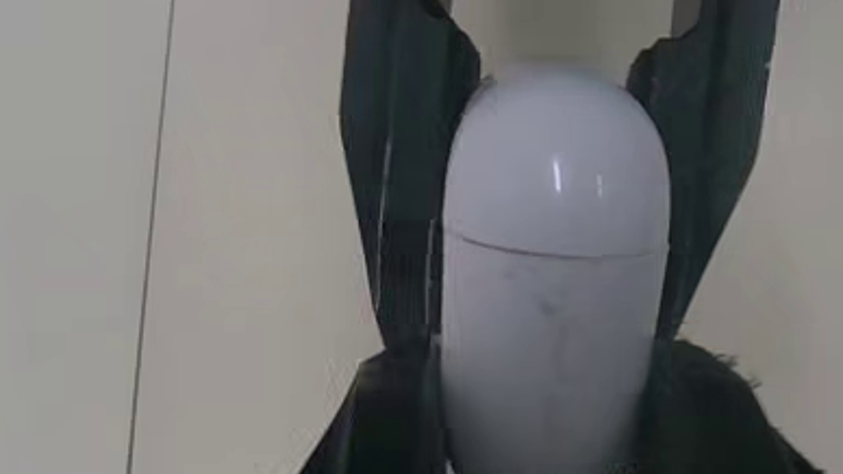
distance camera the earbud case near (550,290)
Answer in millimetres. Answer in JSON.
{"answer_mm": 75}
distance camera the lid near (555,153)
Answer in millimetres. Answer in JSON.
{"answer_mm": 75}
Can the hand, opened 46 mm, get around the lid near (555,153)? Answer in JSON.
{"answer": true}
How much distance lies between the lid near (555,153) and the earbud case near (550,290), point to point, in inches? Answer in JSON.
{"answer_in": 0.5}
